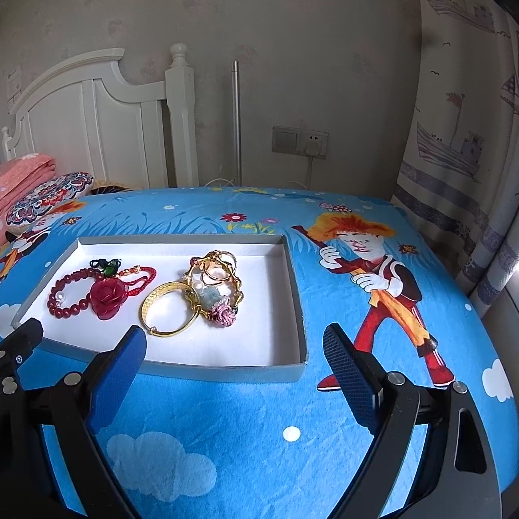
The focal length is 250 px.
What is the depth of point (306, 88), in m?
0.584
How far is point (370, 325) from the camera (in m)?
0.217
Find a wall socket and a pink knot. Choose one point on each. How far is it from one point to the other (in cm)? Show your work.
Wall socket: pixel (290, 140), depth ≈ 69.8 cm
Pink knot: pixel (221, 312), depth ≈ 21.3 cm
Gap in the image plane ≈ 46.7 cm
Depth gap = 69.8 - 21.3 = 48.5 cm
Straight-line distance = sqrt(gap in the image plane^2 + depth gap^2) = sqrt(46.7^2 + 48.5^2) = 67.3 cm
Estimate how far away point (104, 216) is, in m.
0.419
